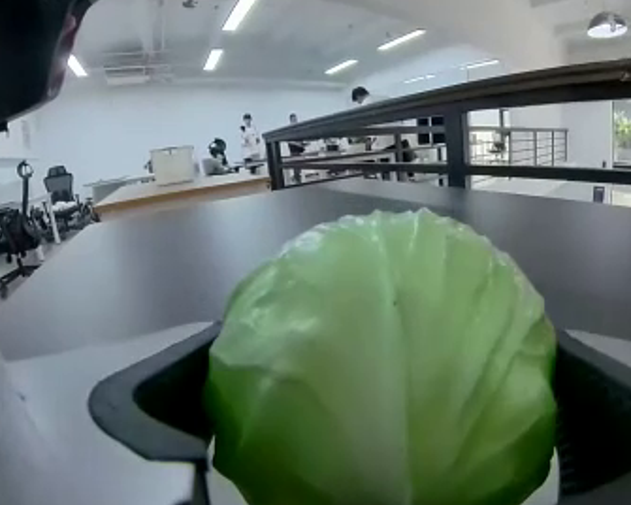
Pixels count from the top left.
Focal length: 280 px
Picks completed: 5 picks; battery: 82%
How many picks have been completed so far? So far, 5 picks have been completed.
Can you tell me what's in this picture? A green cabbage is held between dark gripper jaws in front of a dark tabletop, with a bright, white-walled room with desks, chairs, railings and a few people in the background.
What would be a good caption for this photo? A gripper's close-up view of a green cabbage in a bright workspace.
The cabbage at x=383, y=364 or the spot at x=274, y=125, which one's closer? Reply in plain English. For the spot at x=274, y=125 versus the cabbage at x=383, y=364, closer to the camera is the cabbage at x=383, y=364.
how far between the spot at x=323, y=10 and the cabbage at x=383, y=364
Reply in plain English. The cabbage at x=383, y=364 lies at a distance from the spot at x=323, y=10 of about 5.78 meters.
